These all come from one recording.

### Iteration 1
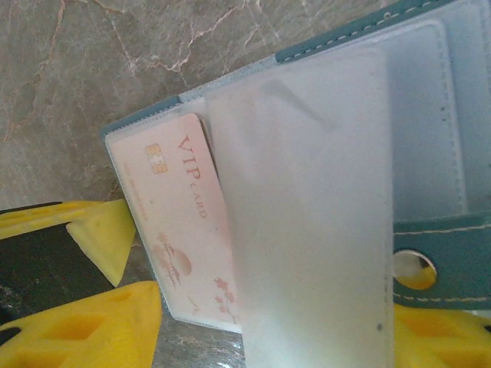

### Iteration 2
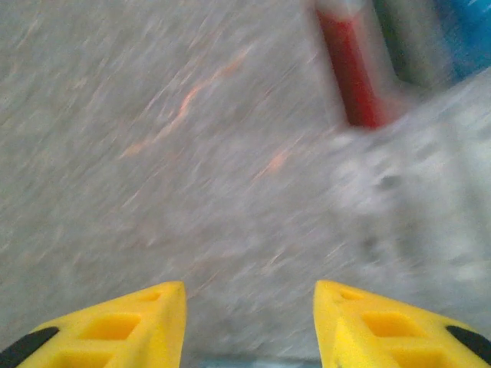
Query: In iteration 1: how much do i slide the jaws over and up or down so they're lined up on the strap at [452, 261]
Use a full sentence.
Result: Centering the claw on the strap at [452, 261] means moving it 1.9 in to the right and 0.9 in up.
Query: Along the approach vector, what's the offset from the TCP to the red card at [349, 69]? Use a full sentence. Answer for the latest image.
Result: Along the tool axis, the red card at [349, 69] sits beyond the tool tip by 6.7 in.
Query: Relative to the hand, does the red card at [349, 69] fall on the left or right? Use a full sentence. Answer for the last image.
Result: With respect to the fingers, the red card at [349, 69] is located on the right.
